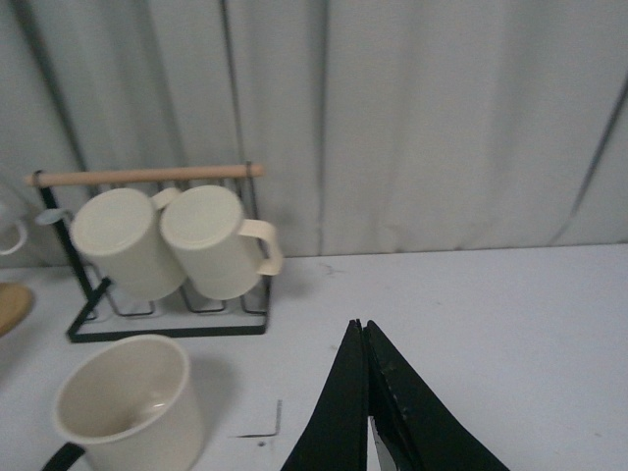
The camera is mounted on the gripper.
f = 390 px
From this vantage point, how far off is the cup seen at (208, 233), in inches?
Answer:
about 13.1in
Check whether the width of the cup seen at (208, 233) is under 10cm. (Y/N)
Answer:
Y
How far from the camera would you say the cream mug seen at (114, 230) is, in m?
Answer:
about 0.333m
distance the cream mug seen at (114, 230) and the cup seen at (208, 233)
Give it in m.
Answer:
about 0.082m
